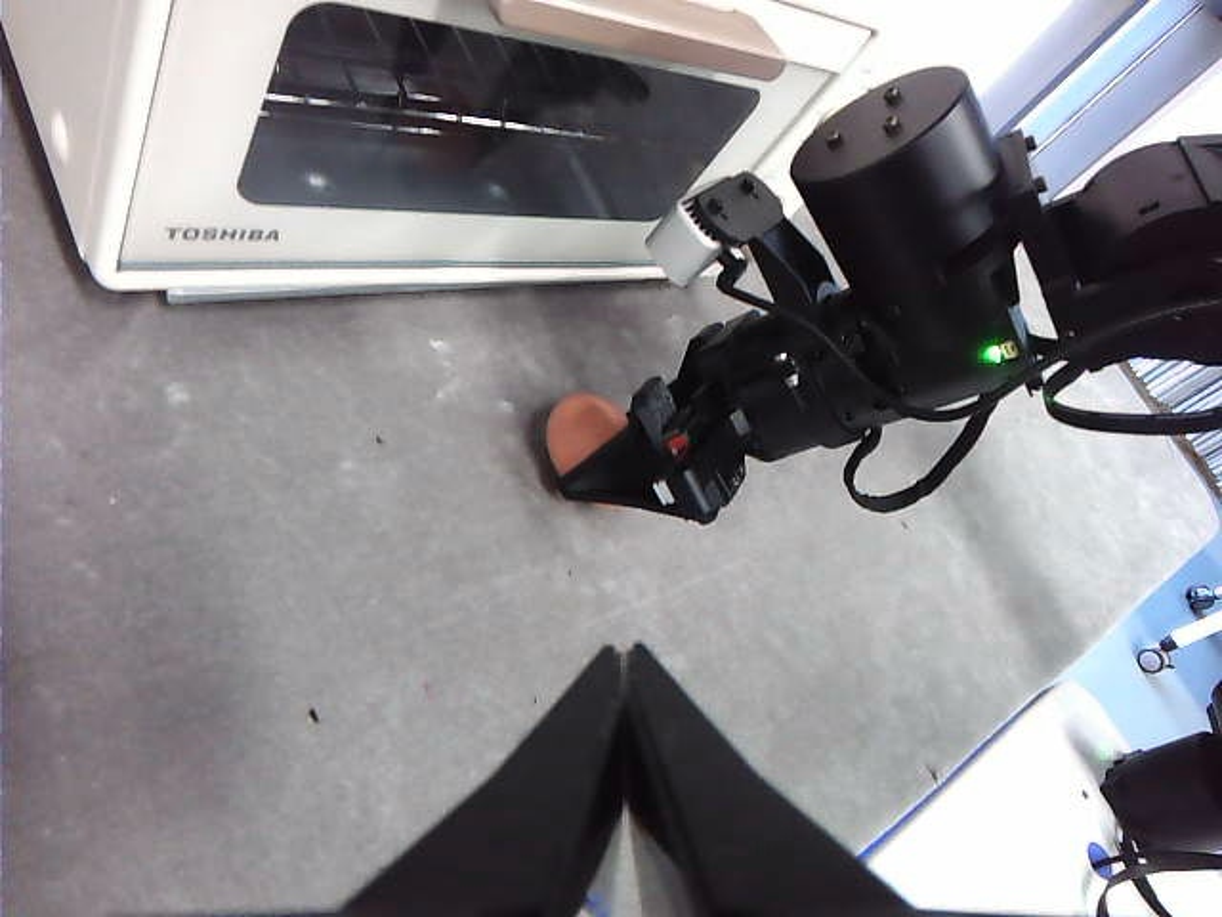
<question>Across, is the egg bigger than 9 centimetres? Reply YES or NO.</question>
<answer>NO.</answer>
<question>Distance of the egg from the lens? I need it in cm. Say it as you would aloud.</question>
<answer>Forty-one centimetres.</answer>
